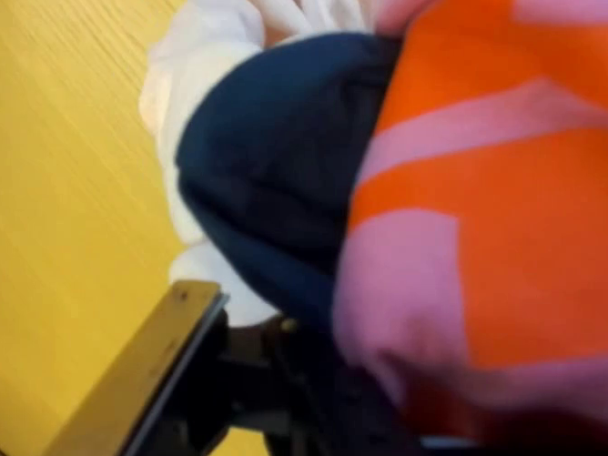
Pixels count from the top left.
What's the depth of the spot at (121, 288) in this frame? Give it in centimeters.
47.3 centimeters
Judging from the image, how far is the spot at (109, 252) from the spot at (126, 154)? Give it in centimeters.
7.7 centimeters
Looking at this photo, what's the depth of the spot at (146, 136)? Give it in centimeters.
41.6 centimeters
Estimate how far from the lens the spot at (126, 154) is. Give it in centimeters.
42.7 centimeters
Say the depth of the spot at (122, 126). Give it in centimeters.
42.0 centimeters
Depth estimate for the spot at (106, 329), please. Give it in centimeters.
49.4 centimeters
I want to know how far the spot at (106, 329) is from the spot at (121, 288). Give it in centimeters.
4.2 centimeters
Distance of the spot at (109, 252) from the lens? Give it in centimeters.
46.4 centimeters
